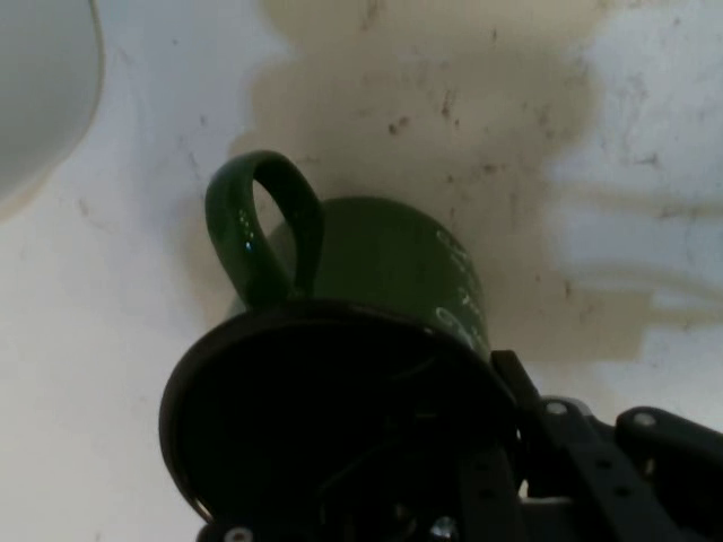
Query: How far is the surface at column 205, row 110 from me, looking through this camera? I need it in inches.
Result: 8.2
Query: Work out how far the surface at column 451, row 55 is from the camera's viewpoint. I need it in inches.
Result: 7.5
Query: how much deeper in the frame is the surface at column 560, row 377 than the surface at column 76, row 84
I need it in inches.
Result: 1.3
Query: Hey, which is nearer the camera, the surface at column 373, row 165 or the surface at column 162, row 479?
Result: surface at column 373, row 165
